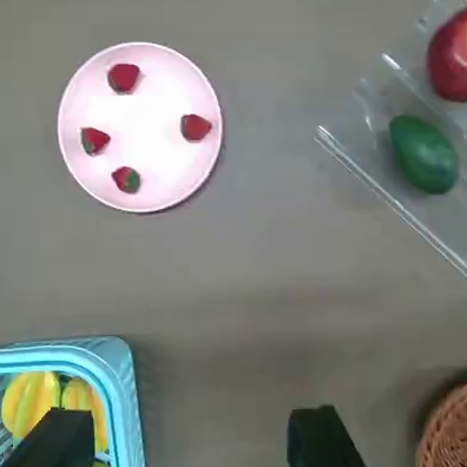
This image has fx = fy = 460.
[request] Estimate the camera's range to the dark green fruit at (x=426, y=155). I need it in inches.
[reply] Roughly 18.8 inches from the viewpoint.
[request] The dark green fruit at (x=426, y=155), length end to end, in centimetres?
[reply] Roughly 9.7 centimetres.
